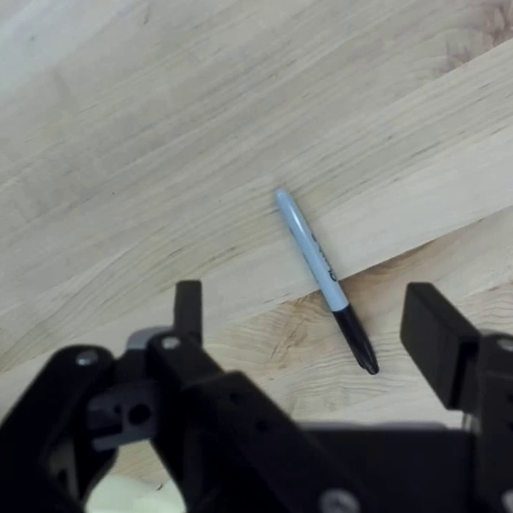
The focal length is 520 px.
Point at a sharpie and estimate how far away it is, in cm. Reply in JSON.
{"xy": [308, 245], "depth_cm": 33.1}
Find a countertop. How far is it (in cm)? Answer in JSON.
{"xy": [71, 192], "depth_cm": 37.0}
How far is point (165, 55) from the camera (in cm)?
32.6
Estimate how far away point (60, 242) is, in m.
0.384
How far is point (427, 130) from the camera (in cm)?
30.1
